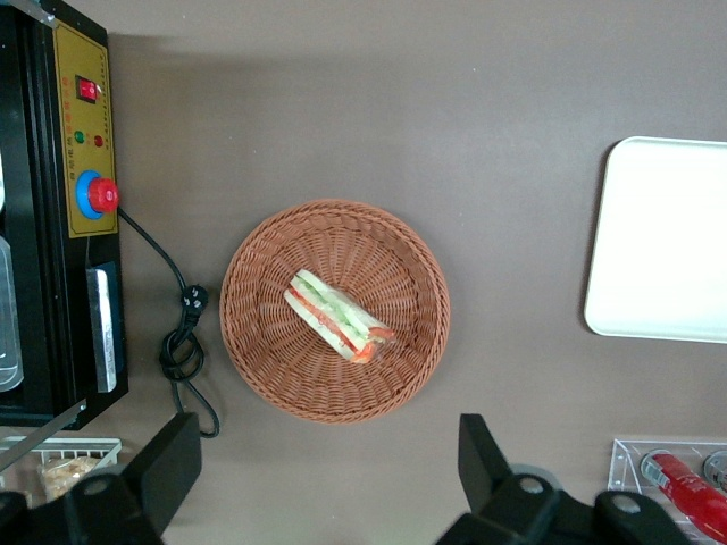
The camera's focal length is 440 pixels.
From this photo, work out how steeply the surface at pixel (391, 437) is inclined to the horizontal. Approx. 0°.
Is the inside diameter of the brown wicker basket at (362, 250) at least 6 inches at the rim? Yes.
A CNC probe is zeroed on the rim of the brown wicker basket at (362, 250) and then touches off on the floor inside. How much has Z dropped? Approx. 2 inches.
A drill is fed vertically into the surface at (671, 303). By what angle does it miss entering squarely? Approx. 0°.
